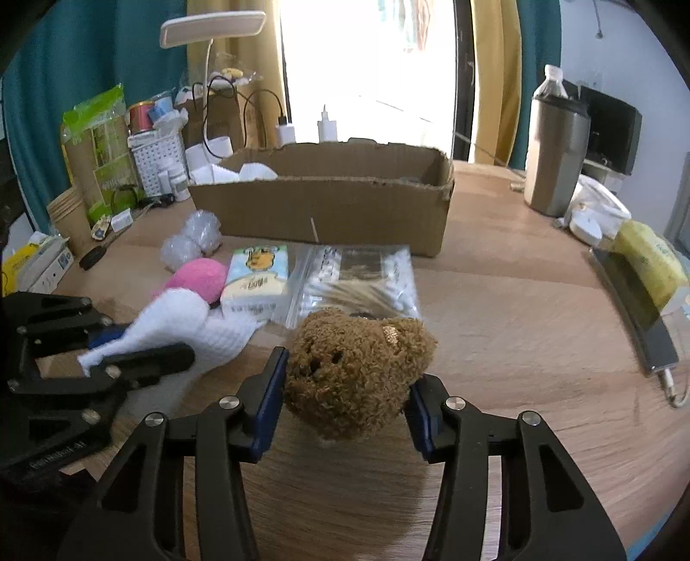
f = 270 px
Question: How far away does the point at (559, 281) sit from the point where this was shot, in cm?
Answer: Roughly 18.9 centimeters.

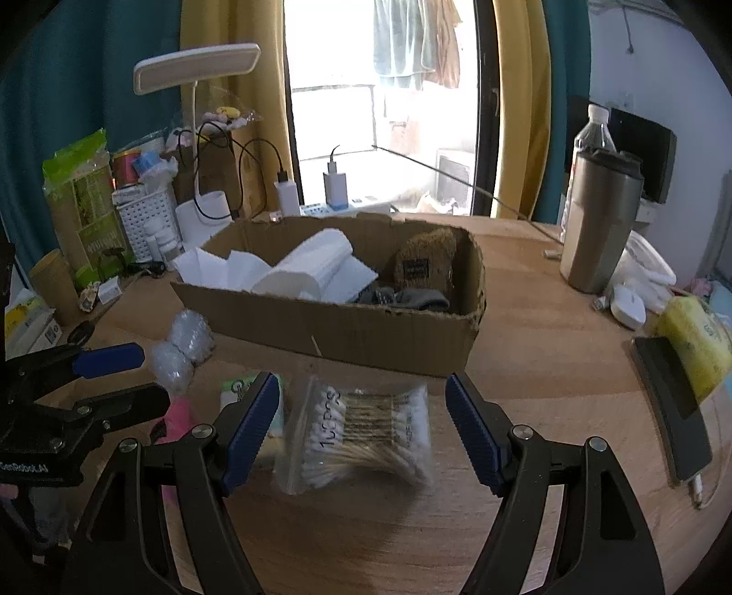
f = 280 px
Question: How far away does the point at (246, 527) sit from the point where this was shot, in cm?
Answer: Roughly 11.9 centimeters.

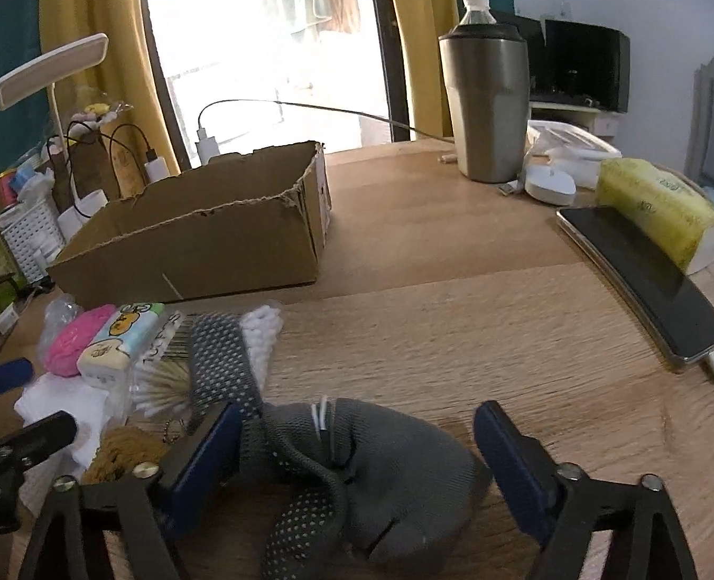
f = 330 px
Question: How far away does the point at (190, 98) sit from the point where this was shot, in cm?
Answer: Roughly 165.1 centimeters.

